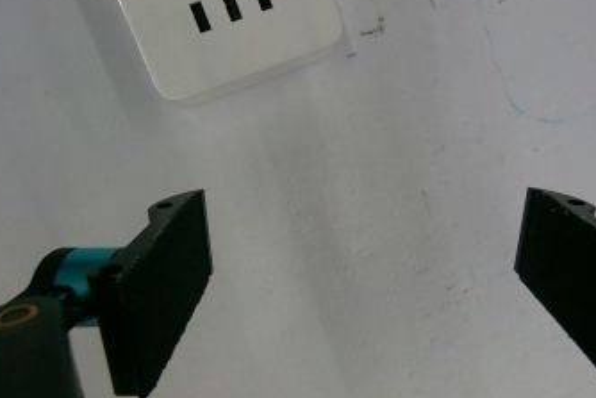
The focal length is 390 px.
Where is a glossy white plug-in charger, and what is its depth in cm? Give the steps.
Location: (229, 27)
Opposite edges: (136, 37), (339, 37)
Span in the image = 339 − 136 = 203 px
True span ≈ 8.5 cm
Distance = focal length × true span ÷ span in the image = 390 × 8.5 ÷ 203 = 16.3 cm
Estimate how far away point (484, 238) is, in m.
0.222
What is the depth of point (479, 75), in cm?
21.0
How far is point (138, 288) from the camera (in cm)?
6.7
